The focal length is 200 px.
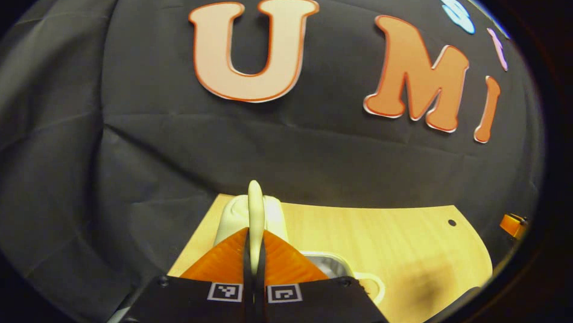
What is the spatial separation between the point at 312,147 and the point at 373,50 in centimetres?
35.4

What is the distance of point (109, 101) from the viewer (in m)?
0.399

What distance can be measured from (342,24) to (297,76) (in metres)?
0.203

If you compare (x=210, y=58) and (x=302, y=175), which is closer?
(x=210, y=58)

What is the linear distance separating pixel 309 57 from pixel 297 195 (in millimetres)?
485

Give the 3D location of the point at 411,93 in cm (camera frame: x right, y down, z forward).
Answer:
(35.9, -20.2, 42.0)

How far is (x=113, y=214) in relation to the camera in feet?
1.522

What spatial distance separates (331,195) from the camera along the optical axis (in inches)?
25.48

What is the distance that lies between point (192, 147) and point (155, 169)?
0.181 m

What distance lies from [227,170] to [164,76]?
0.397 meters

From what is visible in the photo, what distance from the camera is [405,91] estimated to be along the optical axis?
422 millimetres

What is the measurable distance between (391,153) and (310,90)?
1.116ft

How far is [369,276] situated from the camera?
1.395 feet

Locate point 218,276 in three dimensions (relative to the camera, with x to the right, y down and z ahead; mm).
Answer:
(-30, 66, 75)

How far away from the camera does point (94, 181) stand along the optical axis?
0.394m

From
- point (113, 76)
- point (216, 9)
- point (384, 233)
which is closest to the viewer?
point (216, 9)

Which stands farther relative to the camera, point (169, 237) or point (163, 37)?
point (169, 237)

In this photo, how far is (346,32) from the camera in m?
0.348

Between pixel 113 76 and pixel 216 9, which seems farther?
pixel 113 76

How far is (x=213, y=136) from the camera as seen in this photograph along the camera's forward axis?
53.8 centimetres

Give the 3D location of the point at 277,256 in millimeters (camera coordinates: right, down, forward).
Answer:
(-3, 64, 101)

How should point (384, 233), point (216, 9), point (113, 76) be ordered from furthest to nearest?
point (384, 233) > point (113, 76) > point (216, 9)

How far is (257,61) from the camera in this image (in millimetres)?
396
